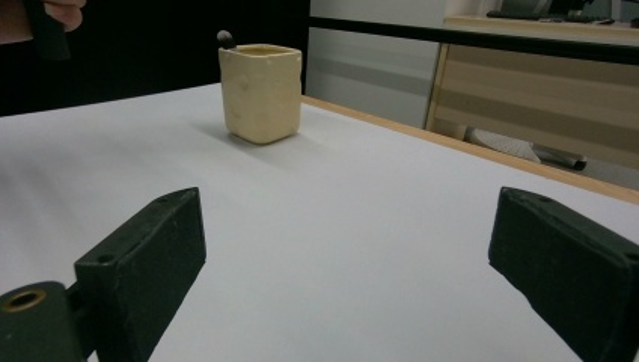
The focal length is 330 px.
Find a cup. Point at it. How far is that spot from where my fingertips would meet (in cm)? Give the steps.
Where the fingertips would meet: pixel (344, 206), depth ~ 11.2 cm
Cup: pixel (259, 67), depth ~ 36.5 cm
Ahead = object depth - fingertip depth = 36.5 - 11.2 = 25.3 cm
Right of the fingertips ~ -7.4 cm
Down from the fingertips ~ -13.7 cm
Total distance = sqrt(ahead**2 + right**2 + down**2) = sqrt(25.3**2 + (-7.4)**2 + (-13.7)**2) = 29.7 cm
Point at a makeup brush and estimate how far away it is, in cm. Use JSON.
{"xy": [225, 38], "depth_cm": 40.3}
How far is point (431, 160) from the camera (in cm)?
40.5
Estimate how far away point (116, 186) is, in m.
0.318
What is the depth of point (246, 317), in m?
0.196
